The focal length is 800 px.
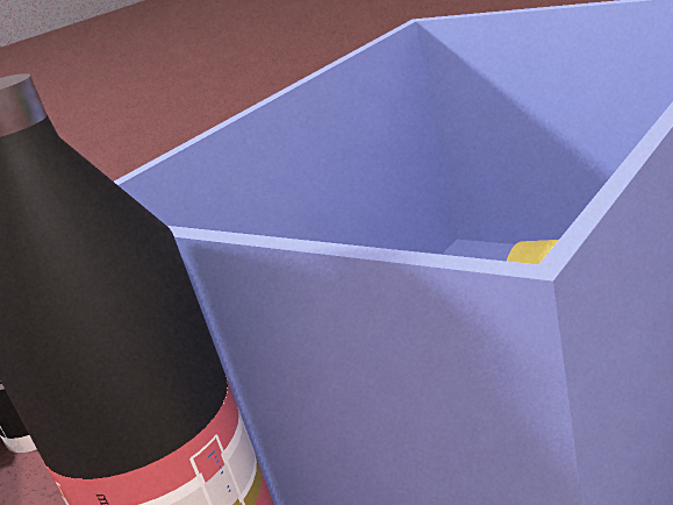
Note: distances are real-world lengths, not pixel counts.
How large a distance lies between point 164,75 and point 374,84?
137.4 centimetres

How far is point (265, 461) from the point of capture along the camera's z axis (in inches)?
17.13

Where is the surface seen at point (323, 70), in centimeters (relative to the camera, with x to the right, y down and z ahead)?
(-1.0, -13.9, 61.5)

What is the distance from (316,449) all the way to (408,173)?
365 mm

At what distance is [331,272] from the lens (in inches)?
12.88

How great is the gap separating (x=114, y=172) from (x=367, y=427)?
1.023m

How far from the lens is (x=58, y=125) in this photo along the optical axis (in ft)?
5.597

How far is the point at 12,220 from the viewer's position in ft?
1.001

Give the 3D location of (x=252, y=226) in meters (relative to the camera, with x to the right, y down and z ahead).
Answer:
(-0.059, -0.018, 0.565)

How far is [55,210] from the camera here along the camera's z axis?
12.09 inches

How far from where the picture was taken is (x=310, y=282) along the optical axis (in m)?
0.338

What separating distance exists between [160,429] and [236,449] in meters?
0.048

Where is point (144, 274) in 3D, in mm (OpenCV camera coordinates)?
(-75, 9, 318)

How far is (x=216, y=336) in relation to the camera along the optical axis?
40.2 centimetres

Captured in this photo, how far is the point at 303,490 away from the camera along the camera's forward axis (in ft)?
1.400

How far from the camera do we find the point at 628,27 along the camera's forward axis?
1.950 feet
